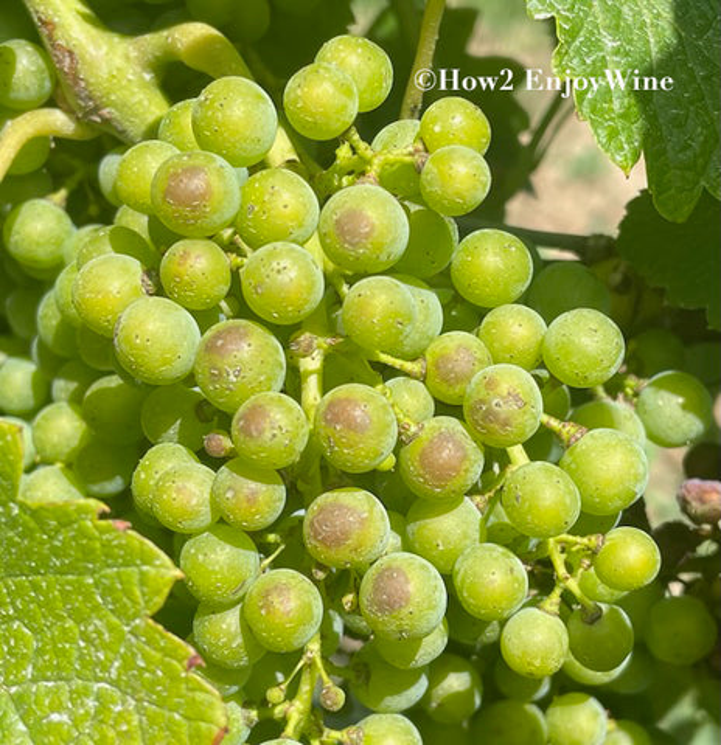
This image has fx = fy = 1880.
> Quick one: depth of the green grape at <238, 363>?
Approximately 25.7 centimetres
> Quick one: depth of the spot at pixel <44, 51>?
Approximately 30.7 centimetres
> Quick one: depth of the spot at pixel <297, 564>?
Approximately 26.9 centimetres
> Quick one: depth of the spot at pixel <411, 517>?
Approximately 26.8 centimetres
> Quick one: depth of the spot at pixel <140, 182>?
Approximately 27.7 centimetres
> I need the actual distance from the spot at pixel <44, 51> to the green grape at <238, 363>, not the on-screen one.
Approximately 8.0 centimetres
